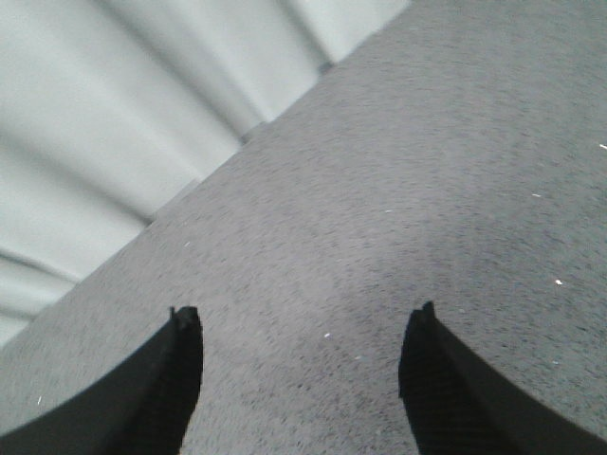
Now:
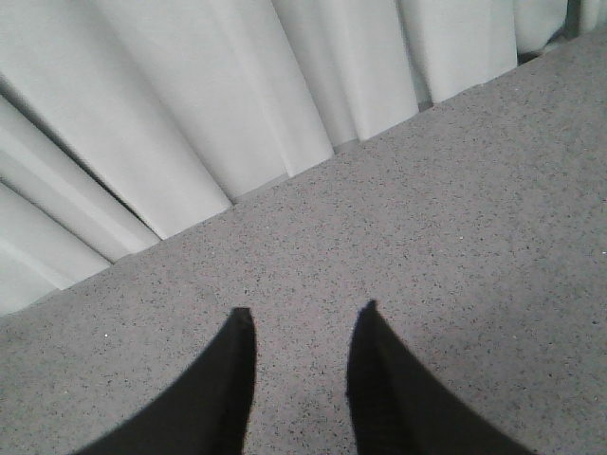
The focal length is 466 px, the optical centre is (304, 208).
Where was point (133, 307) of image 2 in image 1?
[63, 366]
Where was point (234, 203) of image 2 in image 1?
[148, 223]
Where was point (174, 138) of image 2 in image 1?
[48, 179]
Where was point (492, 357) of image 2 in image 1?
hidden
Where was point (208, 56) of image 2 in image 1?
[51, 80]
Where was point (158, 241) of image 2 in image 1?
[75, 285]
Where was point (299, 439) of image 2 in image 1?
out of view
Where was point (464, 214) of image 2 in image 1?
[384, 182]
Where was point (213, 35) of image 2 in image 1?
[47, 56]
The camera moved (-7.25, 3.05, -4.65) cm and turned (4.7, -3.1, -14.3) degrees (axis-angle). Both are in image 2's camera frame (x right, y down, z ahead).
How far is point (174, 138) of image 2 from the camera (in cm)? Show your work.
In image 1: (48, 179)
Lens distortion: small
With the camera's turn undone = (48, 179) rotated by (-4.7, 3.1, 14.3) degrees = (91, 160)
Shift in x = 91 - 174 = -83 px
Pixels from centre = 91 - 304 = -213 px
Depth = (focal length * move right - pixels from centre * move ahead) / shift = (466 * (-7.25) - (-213) * (-4.65)) / (-83) = (-3378.5 - 990.45) / (-83) = -4368.95 / (-83) = 52.6 cm
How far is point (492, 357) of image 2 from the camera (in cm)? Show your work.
In image 1: hidden, so can't triangulate
Depth by eye ≈ 44.3 cm
